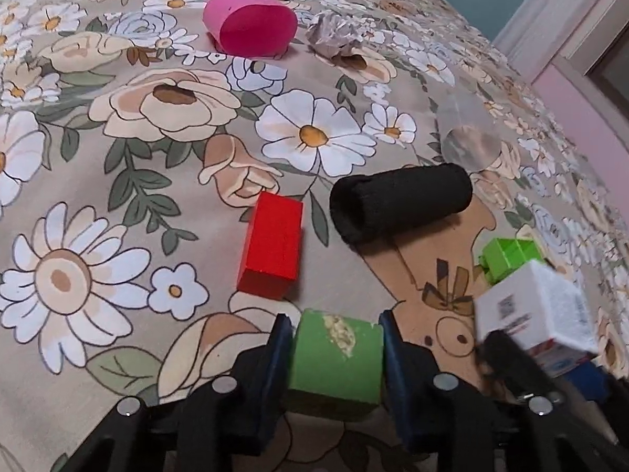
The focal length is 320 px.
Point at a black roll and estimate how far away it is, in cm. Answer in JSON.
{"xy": [401, 201], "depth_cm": 14.9}
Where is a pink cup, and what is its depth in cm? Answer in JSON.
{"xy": [250, 23], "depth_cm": 19.1}
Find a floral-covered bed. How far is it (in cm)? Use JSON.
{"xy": [75, 154], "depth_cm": 11.7}
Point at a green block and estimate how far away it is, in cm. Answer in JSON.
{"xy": [335, 361], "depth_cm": 9.0}
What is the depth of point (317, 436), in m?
0.097
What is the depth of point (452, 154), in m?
0.239
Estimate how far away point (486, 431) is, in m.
0.056
